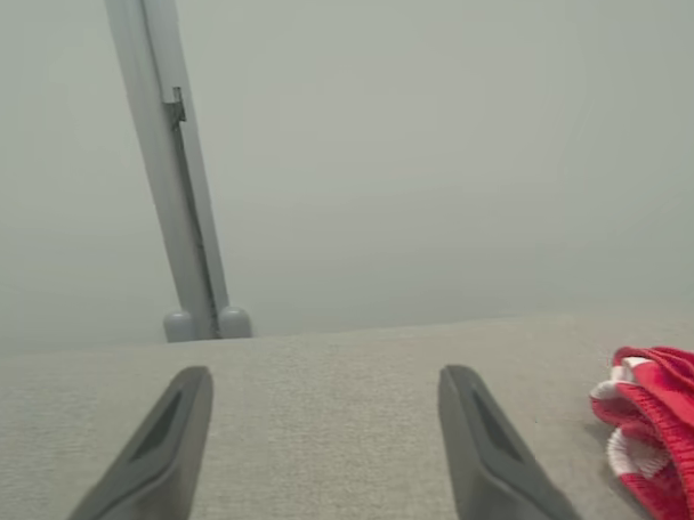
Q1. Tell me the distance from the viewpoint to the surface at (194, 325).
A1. Around 735 millimetres

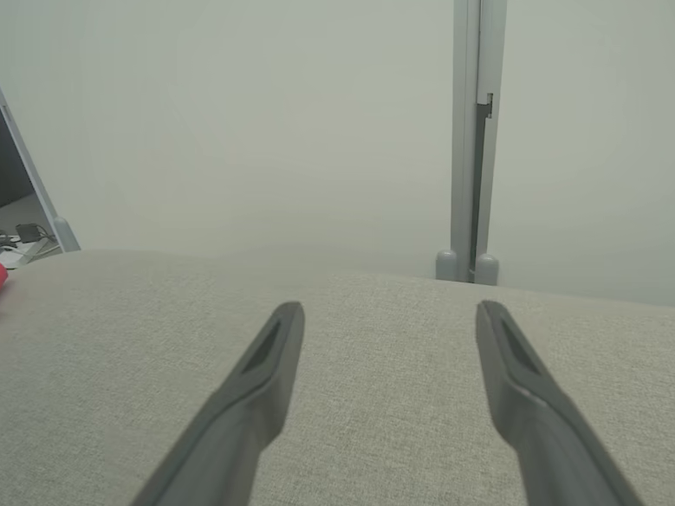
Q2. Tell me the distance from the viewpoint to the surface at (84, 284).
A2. Around 520 millimetres

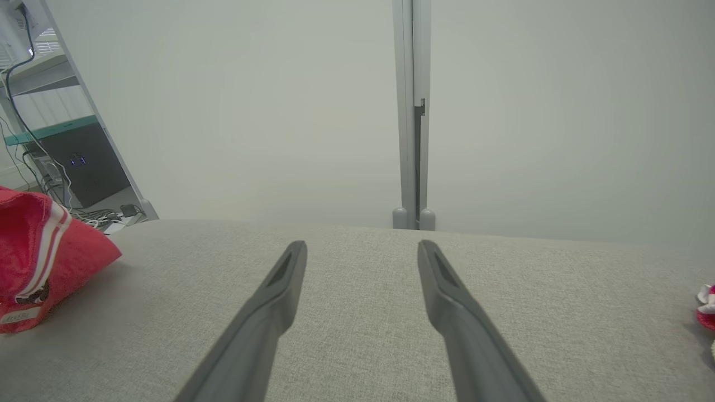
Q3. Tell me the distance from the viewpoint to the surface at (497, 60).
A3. Around 506 millimetres

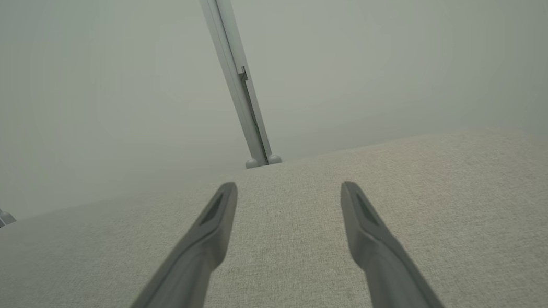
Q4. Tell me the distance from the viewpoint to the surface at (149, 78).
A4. Around 716 millimetres

